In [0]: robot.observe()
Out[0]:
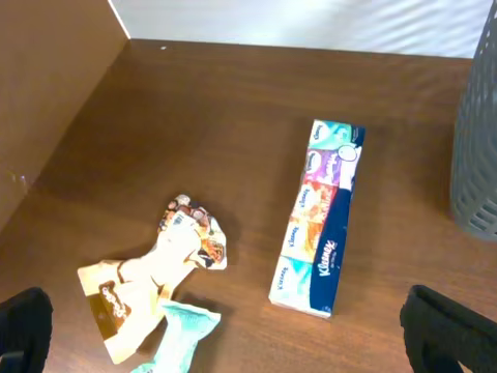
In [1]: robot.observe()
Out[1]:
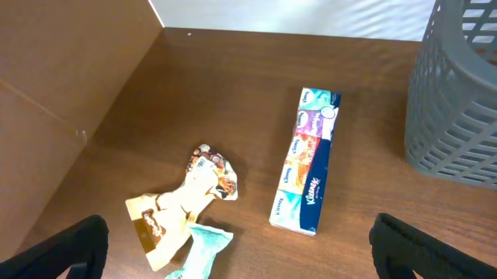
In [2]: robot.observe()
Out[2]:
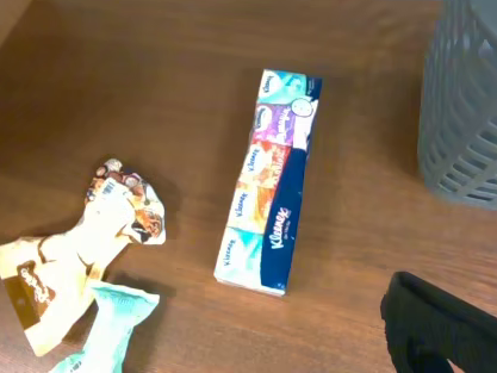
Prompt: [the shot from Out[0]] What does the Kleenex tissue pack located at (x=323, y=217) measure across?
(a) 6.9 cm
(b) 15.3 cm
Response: (a) 6.9 cm

